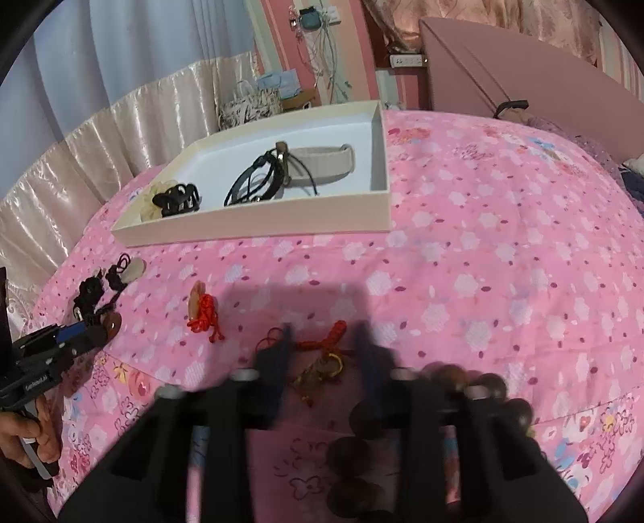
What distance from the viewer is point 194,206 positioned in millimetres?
250

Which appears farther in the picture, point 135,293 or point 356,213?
point 135,293

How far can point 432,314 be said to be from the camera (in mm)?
122

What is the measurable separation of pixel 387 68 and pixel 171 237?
116.8 centimetres

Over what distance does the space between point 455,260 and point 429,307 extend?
0.038 metres

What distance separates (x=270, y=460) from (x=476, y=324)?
12.5 centimetres

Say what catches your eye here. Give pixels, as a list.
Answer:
- beige band (322,159)
- red-cord charm (322,350)

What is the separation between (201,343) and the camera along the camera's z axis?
13.9cm

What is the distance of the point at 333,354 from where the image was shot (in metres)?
0.120

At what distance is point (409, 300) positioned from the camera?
0.131 metres

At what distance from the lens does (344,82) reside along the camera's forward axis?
942mm

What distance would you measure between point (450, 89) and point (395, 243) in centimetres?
104.4

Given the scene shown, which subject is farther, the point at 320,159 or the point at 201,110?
the point at 201,110

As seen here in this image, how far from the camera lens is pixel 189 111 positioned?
595 mm

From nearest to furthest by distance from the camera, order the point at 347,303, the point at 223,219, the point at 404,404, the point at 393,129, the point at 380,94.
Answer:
the point at 404,404 → the point at 347,303 → the point at 223,219 → the point at 393,129 → the point at 380,94

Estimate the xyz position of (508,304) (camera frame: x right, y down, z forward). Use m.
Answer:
(0.105, 0.023, 0.109)

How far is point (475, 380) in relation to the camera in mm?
86

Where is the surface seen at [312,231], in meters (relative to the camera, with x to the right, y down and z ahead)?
(-0.007, -0.023, 0.180)
